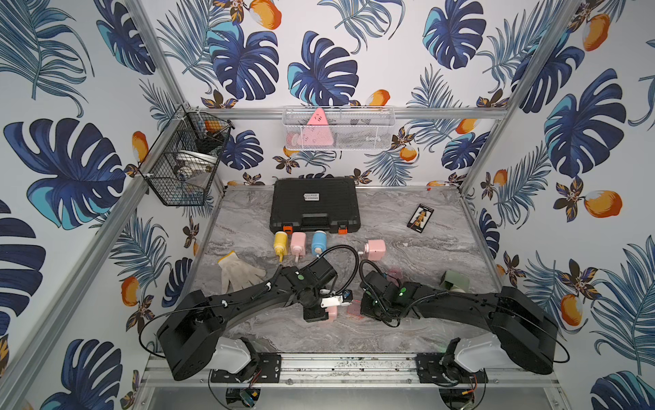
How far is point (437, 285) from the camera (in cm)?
93.1
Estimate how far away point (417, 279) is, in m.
0.945
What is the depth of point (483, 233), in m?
1.131
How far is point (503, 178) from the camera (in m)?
0.998
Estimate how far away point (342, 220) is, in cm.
102.1
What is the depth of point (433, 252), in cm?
102.1
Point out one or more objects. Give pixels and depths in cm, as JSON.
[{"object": "black plastic tool case", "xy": [303, 202], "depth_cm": 108.8}]
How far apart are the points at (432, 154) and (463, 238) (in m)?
0.386
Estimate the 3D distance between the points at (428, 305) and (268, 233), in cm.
71.2
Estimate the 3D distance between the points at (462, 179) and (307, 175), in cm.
75.8
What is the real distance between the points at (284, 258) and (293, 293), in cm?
43.9
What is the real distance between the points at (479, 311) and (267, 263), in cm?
73.8
